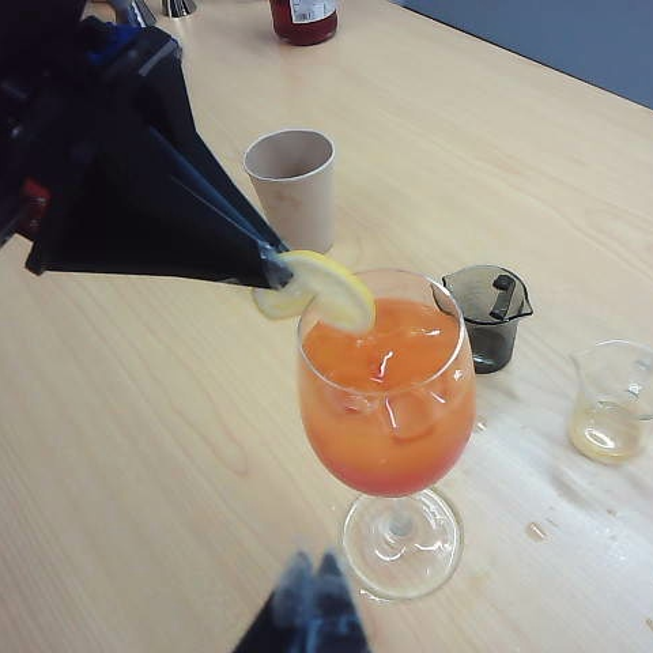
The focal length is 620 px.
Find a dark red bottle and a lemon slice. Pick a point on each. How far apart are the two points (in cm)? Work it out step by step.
Dark red bottle: pixel (310, 26), depth ≈ 82.7 cm
Lemon slice: pixel (344, 299), depth ≈ 23.8 cm
Offset in the image plane ≈ 39.4 cm
Depth offset = 82.7 - 23.8 = 58.9 cm
Straight-line distance = √(offset in the image plane² + depth offset²) = √(39.4² + 58.9²) = 70.9 cm
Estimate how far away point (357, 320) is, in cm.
24.5
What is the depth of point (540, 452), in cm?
41.9
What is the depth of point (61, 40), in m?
0.190
